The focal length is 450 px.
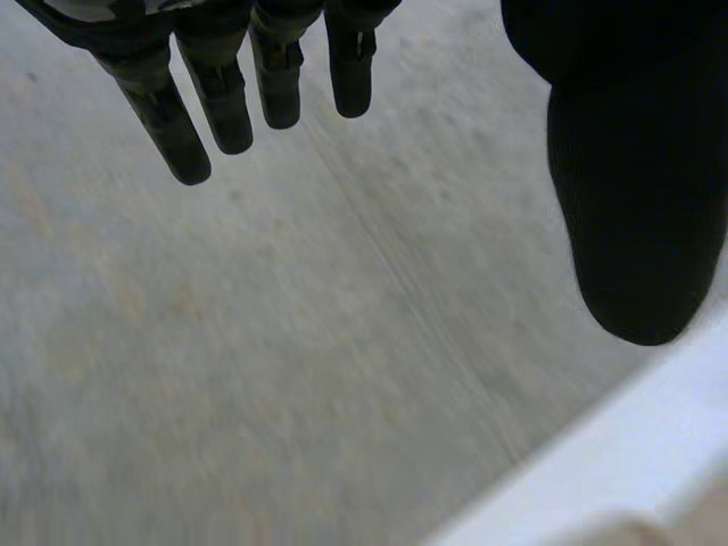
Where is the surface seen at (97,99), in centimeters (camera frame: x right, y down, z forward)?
(-33.8, -22.4, 55.9)

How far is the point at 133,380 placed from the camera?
0.512m

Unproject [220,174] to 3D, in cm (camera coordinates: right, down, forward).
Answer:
(-18.5, -13.0, 56.7)

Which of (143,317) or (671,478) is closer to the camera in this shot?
(671,478)

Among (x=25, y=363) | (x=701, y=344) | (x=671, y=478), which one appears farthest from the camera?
(x=701, y=344)

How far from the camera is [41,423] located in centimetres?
49.0

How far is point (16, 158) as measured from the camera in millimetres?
532

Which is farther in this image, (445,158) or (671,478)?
(445,158)

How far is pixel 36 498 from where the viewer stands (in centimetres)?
47.8

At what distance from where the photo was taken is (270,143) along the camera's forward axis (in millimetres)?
585

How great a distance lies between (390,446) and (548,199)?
405 millimetres

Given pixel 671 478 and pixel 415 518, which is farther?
pixel 415 518

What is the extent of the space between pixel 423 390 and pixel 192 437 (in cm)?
28.0

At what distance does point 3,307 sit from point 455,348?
1.759 feet

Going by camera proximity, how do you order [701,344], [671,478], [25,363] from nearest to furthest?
[671,478] → [25,363] → [701,344]

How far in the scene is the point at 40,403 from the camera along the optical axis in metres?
0.493

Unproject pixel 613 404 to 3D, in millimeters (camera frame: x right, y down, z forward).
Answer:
(327, 168, 582)

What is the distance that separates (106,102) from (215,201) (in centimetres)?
18.8

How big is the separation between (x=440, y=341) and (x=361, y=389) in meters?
0.119

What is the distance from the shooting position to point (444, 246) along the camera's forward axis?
600mm

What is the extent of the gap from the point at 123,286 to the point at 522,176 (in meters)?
0.545

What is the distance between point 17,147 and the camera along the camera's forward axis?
1.752 feet

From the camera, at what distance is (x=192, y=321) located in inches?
20.98
